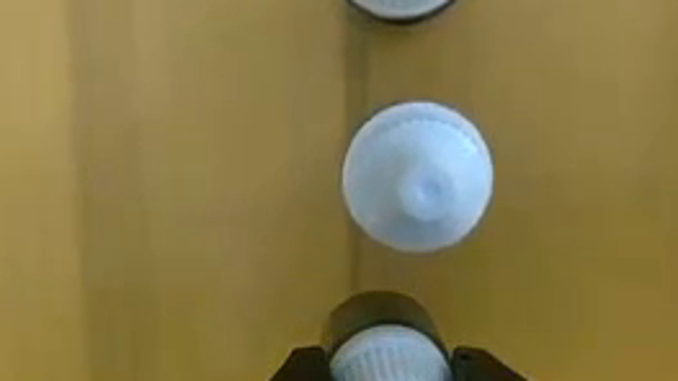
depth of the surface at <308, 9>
I'd say 13.3 centimeters.
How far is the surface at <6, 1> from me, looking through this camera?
Roughly 13.4 centimeters.
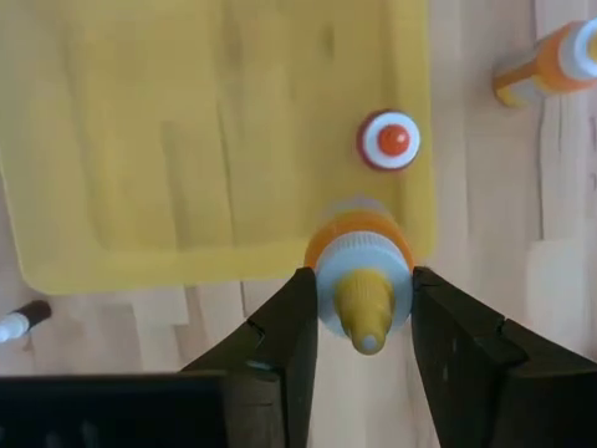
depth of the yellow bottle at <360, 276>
I'd say 10.1 centimeters.
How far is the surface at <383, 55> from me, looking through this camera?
Roughly 28.0 centimeters.
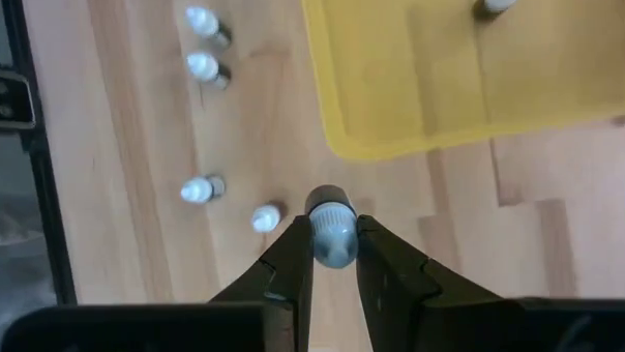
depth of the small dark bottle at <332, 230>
I'd say 10.0 centimeters.
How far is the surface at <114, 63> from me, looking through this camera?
Roughly 28.2 centimeters.
